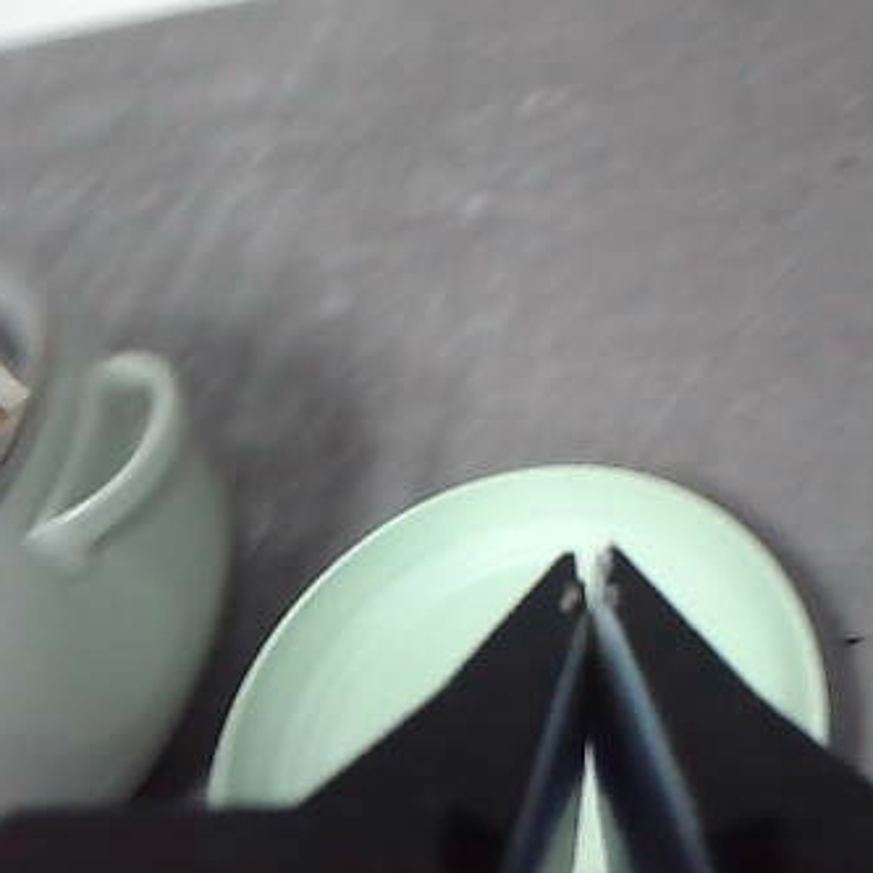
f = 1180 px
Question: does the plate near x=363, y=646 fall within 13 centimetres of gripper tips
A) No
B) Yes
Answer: A

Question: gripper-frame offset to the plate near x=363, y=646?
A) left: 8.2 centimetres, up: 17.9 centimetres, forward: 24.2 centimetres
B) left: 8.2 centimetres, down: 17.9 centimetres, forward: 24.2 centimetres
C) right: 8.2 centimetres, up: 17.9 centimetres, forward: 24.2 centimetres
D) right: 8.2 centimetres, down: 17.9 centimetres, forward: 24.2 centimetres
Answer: B

